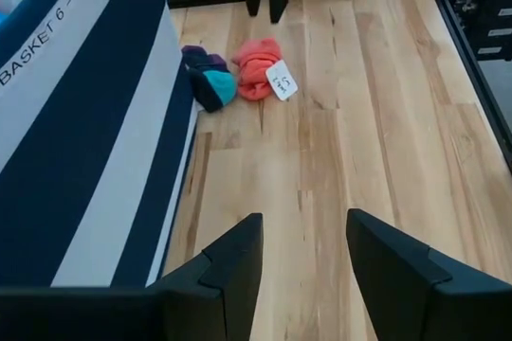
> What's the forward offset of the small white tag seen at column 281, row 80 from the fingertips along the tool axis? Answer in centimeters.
about 36.4 cm
